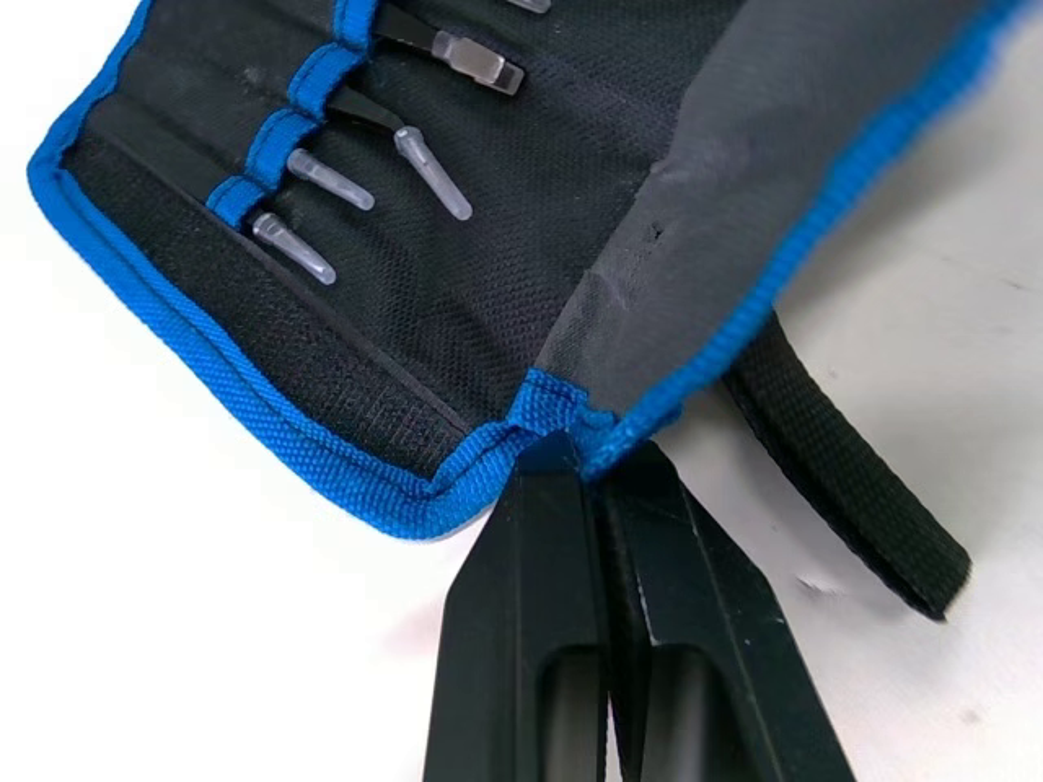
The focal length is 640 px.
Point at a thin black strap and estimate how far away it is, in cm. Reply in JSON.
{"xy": [835, 468], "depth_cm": 9.2}
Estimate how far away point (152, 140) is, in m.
0.14
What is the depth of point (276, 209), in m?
0.13
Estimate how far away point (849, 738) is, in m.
0.09
